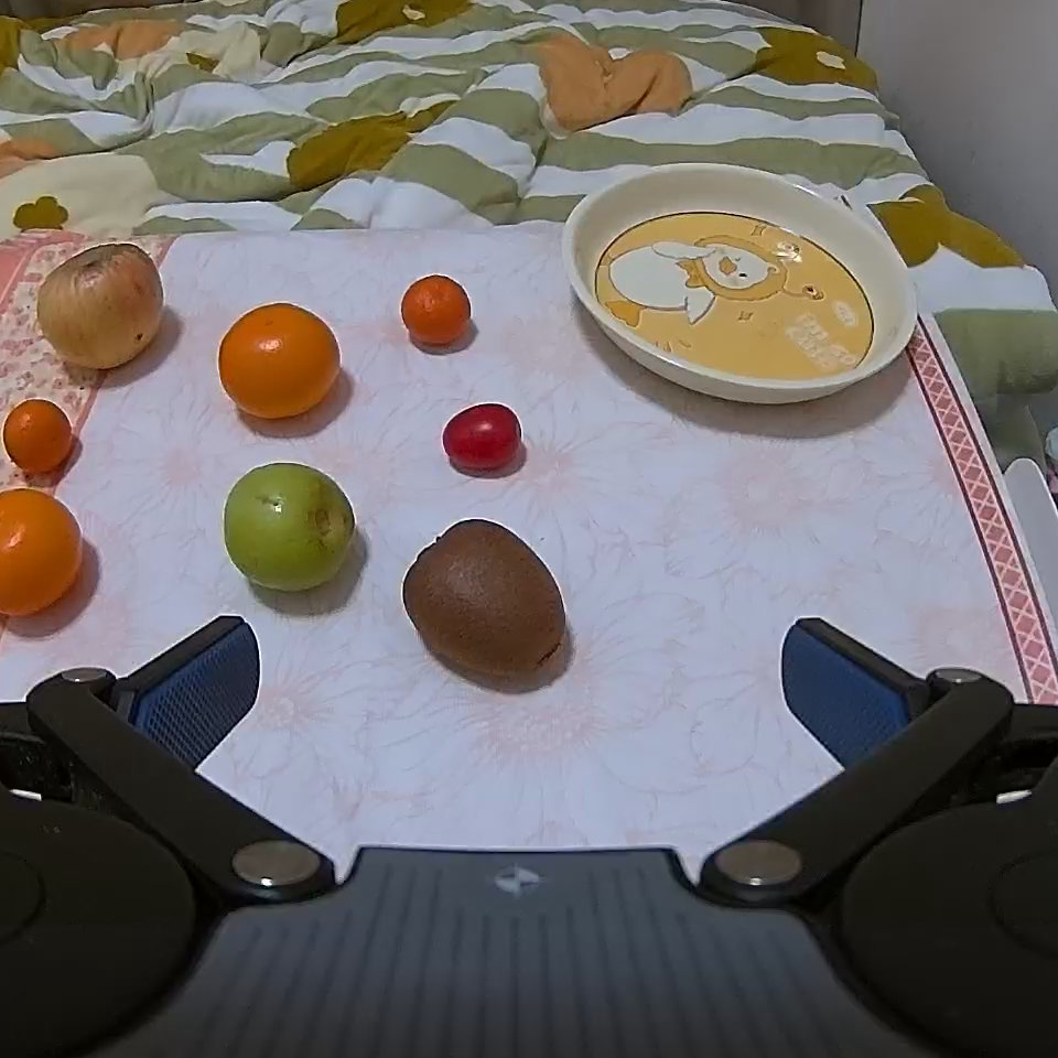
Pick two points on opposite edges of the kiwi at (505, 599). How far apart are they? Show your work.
Real span ≈ 5.5 cm
Endpoints: (434, 657), (546, 567)
Span in the image = sqrt((546 - 434)^2 + (657 - 567)^2) = 144 px
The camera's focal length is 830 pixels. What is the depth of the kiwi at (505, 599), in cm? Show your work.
Distance from the camera = focal length * real span / span in the image = 830 * 5.5 / 144 = 31.7 cm
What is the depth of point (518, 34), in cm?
112.2
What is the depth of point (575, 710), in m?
0.305
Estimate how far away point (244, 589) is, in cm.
34.0
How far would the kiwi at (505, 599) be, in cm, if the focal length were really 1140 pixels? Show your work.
Distance from the camera = focal length * real span / span in the image = 1140 * 5.5 / 144 = 43.5 cm
